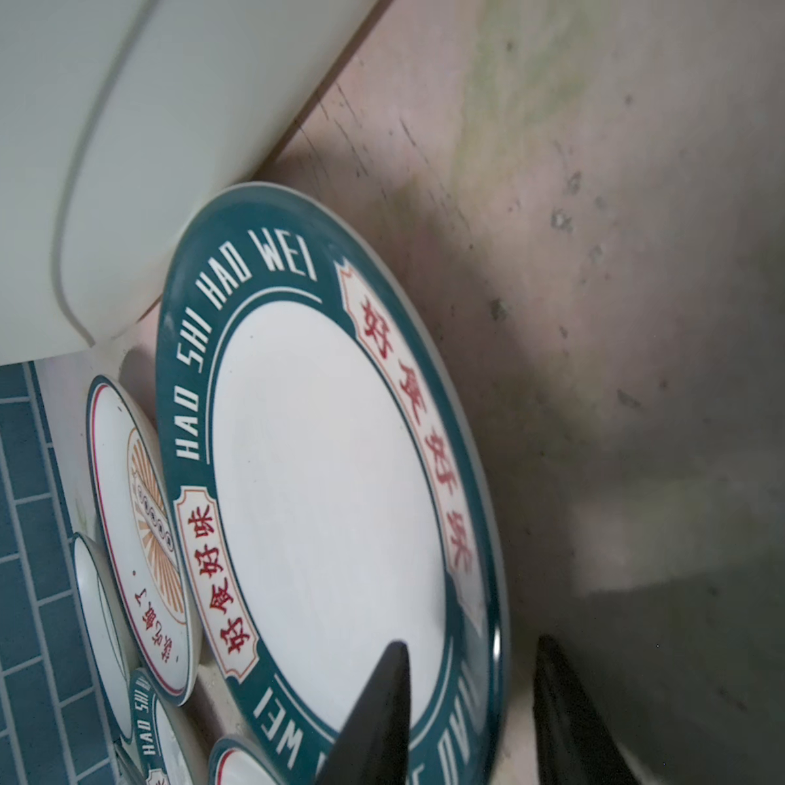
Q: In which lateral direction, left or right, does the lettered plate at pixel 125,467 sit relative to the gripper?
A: left
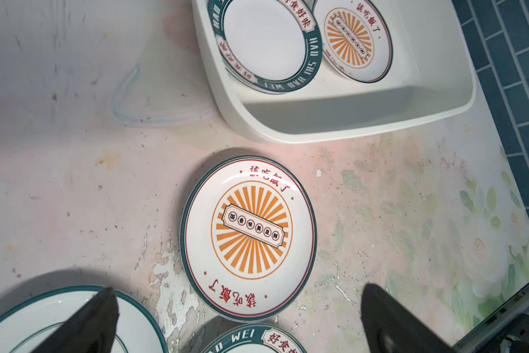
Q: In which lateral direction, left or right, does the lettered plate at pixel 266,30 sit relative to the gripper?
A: right
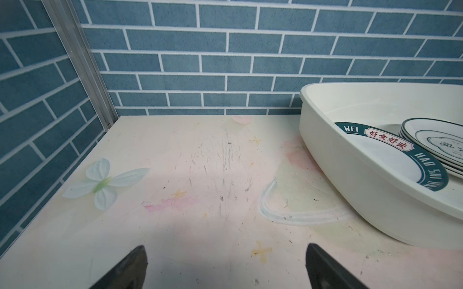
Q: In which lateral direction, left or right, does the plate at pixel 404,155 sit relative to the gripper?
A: right
